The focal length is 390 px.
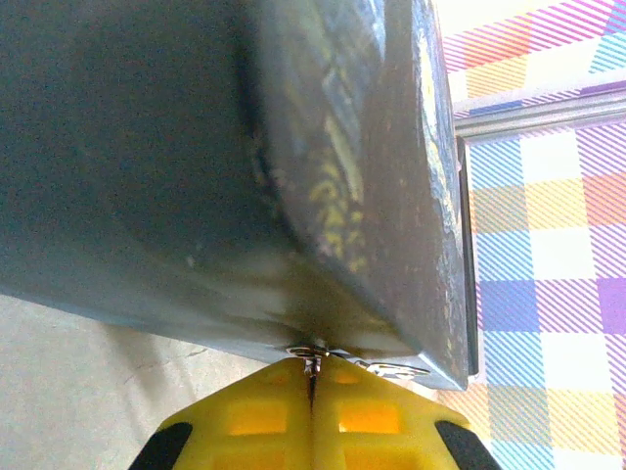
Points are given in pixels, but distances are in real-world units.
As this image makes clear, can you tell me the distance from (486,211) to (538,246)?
0.10 m

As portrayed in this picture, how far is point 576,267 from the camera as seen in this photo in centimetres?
63.7

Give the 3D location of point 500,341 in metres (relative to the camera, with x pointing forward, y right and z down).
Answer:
(0.659, 0.334, 0.181)

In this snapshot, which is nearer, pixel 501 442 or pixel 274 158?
pixel 274 158

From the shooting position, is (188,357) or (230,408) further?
(188,357)

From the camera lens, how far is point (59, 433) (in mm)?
81

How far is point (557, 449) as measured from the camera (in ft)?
1.95

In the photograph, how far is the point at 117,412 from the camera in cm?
9.4

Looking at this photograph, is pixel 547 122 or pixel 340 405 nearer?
pixel 340 405

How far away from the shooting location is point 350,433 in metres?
0.06

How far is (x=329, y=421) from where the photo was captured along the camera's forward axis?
0.06 meters

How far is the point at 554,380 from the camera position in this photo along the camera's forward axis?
61.5cm

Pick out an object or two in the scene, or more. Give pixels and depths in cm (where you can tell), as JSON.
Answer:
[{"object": "thin key", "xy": [313, 358], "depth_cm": 9.2}, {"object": "painted tin", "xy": [196, 147]}]

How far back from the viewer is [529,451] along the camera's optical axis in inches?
23.95

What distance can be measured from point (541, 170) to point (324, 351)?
0.74m

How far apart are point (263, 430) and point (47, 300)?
0.167 feet

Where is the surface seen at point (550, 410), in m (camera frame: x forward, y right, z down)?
(0.609, 0.389, 0.280)

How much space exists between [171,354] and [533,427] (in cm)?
70.0
